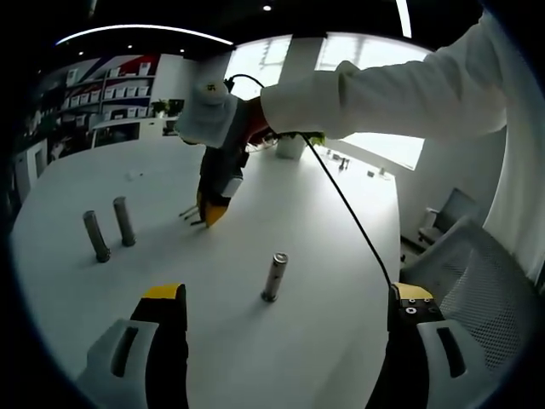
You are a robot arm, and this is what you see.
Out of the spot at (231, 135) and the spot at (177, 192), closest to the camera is the spot at (231, 135).
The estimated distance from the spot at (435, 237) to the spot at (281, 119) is 159.4 cm.
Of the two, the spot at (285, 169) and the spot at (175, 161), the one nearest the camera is the spot at (175, 161).
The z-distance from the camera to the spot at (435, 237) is 109.0 cm.
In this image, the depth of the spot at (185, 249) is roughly 21.0 cm.
